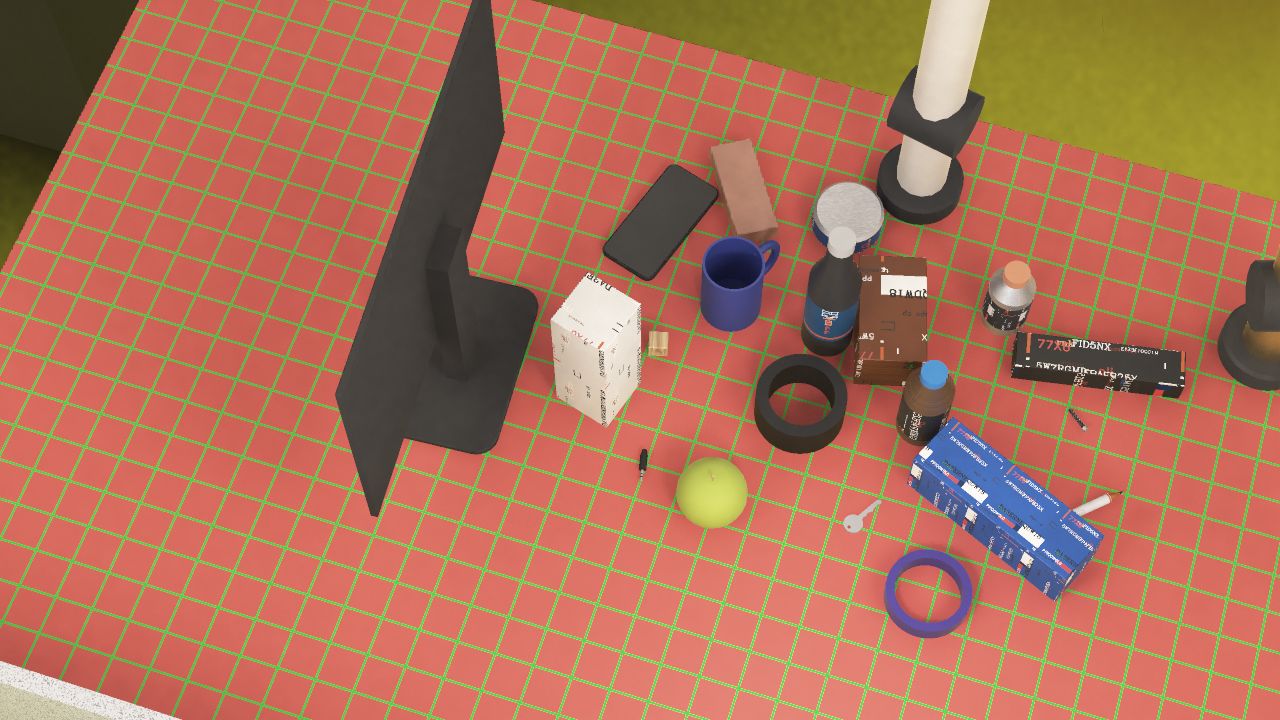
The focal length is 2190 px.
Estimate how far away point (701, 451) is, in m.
2.519
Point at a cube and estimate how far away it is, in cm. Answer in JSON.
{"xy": [658, 343], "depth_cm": 255.4}
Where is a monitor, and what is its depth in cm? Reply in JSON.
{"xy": [439, 291], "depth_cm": 234.9}
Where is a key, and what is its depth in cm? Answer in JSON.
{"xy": [857, 519], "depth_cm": 247.9}
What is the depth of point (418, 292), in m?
2.309
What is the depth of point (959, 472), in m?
2.429
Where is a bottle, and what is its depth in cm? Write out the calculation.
Location: (925, 403)
Endpoints: (902, 396), (950, 409)
Size in pixels = sqrt((950 - 902)^2 + (409 - 396)^2) = 50 px
Physical size ≈ 5.4 cm
Depth = focal length * physical size / size in pixels = 2190 * 5.4 / 50 = 236.5 cm
